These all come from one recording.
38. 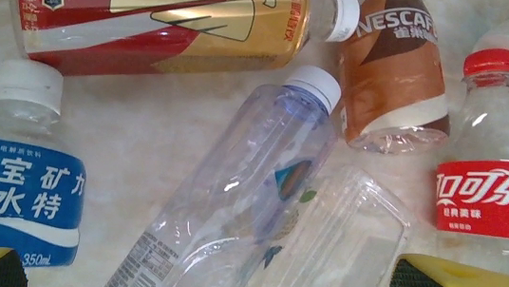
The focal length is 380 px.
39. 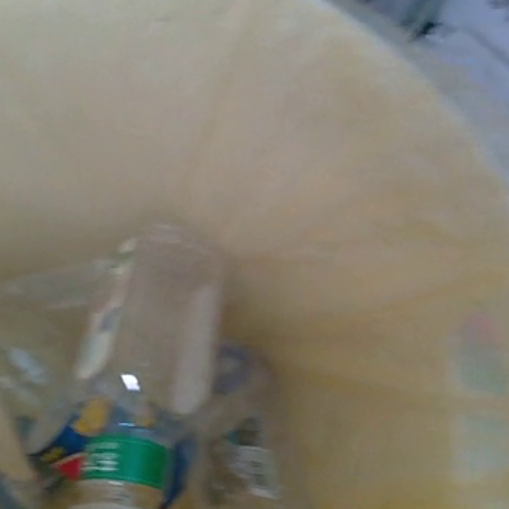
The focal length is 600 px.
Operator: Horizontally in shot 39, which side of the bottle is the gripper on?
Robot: Right.
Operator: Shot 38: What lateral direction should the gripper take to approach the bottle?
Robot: Left.
